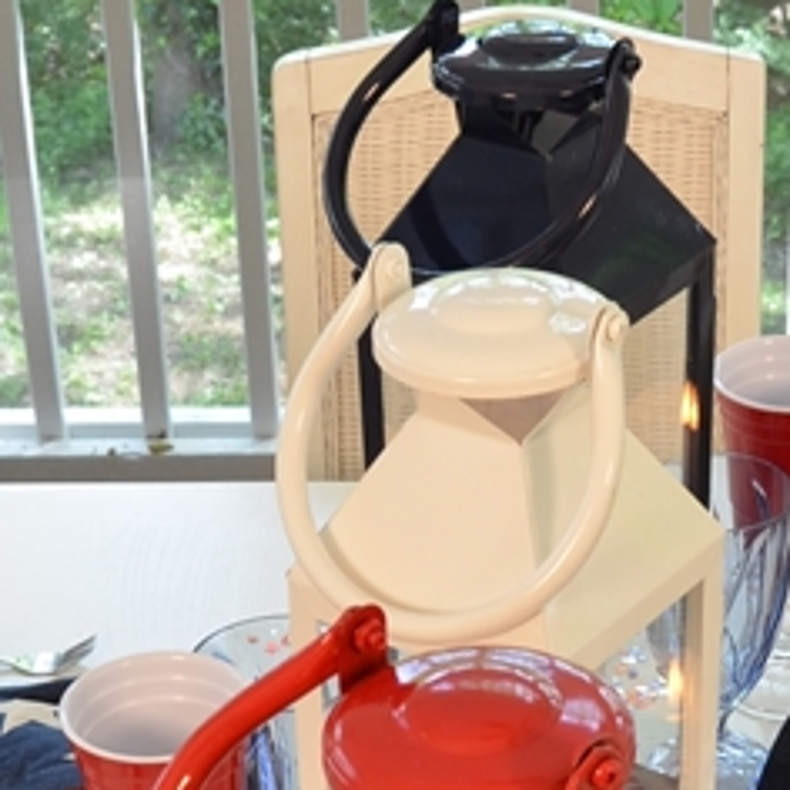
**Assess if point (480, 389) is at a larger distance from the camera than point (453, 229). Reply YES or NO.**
NO

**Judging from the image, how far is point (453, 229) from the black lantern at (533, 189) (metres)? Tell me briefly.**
Best guess: 0.04 m.

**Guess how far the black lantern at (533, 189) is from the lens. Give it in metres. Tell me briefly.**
2.04 m or so.

